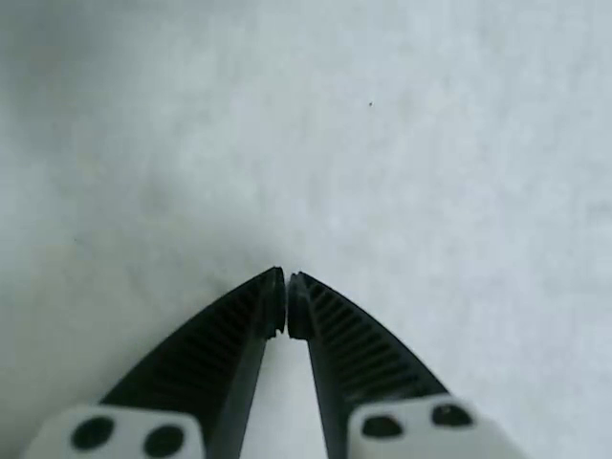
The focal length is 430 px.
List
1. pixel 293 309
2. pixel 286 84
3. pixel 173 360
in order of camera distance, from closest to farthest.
pixel 173 360
pixel 293 309
pixel 286 84

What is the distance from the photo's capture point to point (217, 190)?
13.9 centimetres

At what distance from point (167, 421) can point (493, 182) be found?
119 mm

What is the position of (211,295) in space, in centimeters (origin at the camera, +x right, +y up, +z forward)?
(-3.3, -2.1, 13.6)

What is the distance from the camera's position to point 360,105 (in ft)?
0.47

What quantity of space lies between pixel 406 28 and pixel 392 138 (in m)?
0.04

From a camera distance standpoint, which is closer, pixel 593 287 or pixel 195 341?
pixel 195 341

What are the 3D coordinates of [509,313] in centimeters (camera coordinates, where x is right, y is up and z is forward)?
(6.2, -2.7, 14.0)

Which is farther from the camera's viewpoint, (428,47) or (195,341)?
(428,47)

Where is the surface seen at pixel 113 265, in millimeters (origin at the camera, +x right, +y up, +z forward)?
(-63, -11, 135)

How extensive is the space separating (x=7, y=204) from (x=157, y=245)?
0.160 feet

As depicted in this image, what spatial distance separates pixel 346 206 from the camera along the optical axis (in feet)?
0.46

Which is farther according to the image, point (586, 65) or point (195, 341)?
point (586, 65)

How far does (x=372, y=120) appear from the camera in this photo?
143mm

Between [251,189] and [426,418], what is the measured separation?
0.288ft

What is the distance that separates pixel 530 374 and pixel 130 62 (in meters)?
0.16

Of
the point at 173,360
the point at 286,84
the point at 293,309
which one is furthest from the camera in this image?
the point at 286,84

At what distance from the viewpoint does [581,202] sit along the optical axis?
144 mm

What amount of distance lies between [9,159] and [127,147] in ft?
0.12

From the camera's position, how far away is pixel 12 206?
0.14 metres

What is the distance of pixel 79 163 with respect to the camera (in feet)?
0.45

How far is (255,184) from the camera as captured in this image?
0.14 metres

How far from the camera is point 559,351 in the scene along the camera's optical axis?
0.459 feet
